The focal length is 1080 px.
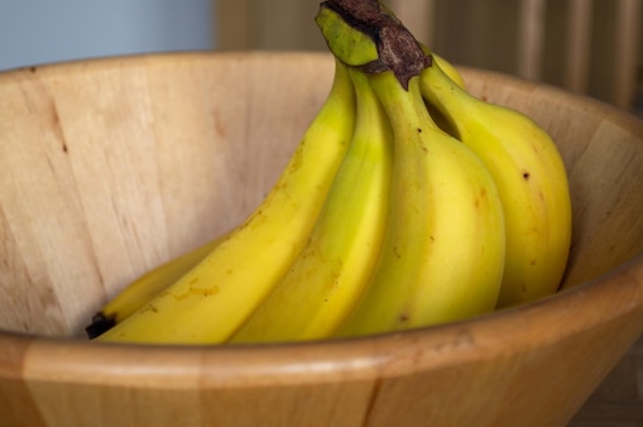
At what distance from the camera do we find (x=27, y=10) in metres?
1.50

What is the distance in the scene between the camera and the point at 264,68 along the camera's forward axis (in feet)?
2.06

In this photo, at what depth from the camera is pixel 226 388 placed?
0.83 feet

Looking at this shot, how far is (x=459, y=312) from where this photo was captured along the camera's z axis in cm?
40

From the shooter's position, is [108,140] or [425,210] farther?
[108,140]

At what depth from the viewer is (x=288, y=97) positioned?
24.7 inches

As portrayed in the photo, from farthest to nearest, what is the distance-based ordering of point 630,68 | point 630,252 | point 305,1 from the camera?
point 305,1 > point 630,68 > point 630,252

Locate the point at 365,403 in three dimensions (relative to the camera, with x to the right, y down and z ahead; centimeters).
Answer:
(1, 5, 27)

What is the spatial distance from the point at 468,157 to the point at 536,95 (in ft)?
0.42

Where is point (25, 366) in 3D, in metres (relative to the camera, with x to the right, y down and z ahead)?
(-0.07, 0.04, 0.25)

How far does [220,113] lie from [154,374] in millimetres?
387

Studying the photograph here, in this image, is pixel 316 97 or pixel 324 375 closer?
pixel 324 375

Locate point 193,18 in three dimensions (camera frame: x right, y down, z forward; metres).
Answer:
(-0.19, -0.29, 1.62)

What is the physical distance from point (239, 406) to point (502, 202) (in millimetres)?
253

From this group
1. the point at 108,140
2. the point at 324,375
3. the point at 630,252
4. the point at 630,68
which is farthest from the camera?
the point at 630,68

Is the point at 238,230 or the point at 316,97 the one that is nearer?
the point at 238,230

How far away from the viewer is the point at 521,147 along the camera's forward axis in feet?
1.59

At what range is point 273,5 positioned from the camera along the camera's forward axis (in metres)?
1.57

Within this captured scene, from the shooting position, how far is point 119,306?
0.56 m

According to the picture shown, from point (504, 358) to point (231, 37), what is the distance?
4.38 ft

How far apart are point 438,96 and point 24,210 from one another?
0.22 meters

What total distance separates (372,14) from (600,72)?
1.48 metres

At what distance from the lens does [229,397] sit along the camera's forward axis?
26 cm
